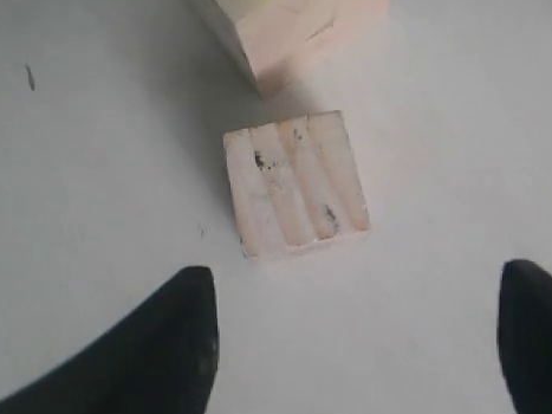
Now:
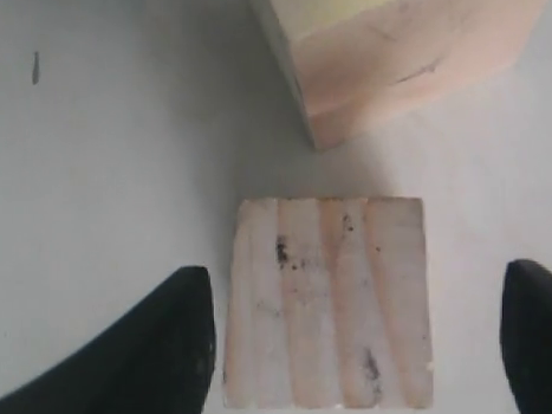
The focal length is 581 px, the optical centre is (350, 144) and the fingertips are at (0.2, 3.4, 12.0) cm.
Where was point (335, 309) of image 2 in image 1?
[300, 187]
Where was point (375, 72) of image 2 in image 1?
[292, 35]
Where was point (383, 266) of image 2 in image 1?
[325, 156]
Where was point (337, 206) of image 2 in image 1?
[288, 125]
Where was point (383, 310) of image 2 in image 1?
[331, 181]
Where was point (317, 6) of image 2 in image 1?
[246, 0]
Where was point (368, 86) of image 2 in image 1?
[290, 46]
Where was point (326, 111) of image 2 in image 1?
[266, 68]
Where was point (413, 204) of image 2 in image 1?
[336, 114]
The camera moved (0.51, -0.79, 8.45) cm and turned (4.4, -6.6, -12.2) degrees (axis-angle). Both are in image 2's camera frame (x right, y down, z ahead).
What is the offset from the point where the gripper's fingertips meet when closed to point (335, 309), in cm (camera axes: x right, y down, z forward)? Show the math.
Same point in image 1: (300, 187)
Lens distortion: small
Without the rotation = (300, 187) rotated by (-4.4, 6.6, 12.2) degrees = (354, 227)
Disparity in y = 227 - 309 = -82 px
Pixels from centre = 227 - 144 = 83 px
Depth = (focal length * move down - pixels from centre * move ahead) / disparity = (581 * (-0.79) - 83 * 8.45) / (-82) = (-458.99 - 701.35) / (-82) = -1160.34 / (-82) = 14.2 cm
Right of the camera = (x - centre x) * depth / focal length = (335 - 350) * 14.2 / 581 = -0.4 cm
Down from the camera = (y - centre y) * depth / focal length = (309 - 144) * 14.2 / 581 = 4.0 cm
Offset = (right, down, depth) - fingertips = (-0.4, 4.0, 14.2) - (0.2, 3.4, 12.0) = (-0.6, 0.6, 2.2) cm
Would closing now pinch that exact spot? no
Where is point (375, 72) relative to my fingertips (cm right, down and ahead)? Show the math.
Same point in image 1: (292, 35)
Lens distortion: small
Without the rotation = (292, 35) rotated by (-4.4, 6.6, 12.2) degrees = (378, 78)
Disparity in y = 78 - 72 = 6 px, too small to triangulate
Estimated depth ~ 16.8 cm
Right of the camera = (x - centre x) * depth / focal length = (375 - 350) * 16.8 / 581 = 0.7 cm
Down from the camera = (y - centre y) * depth / focal length = (72 - 144) * 16.8 / 581 = -2.1 cm
Offset = (right, down, depth) - fingertips = (0.7, -2.1, 16.8) - (0.2, 3.4, 12.0) = (0.5, -5.5, 4.8) cm
Would closing now pinch that exact spot? no
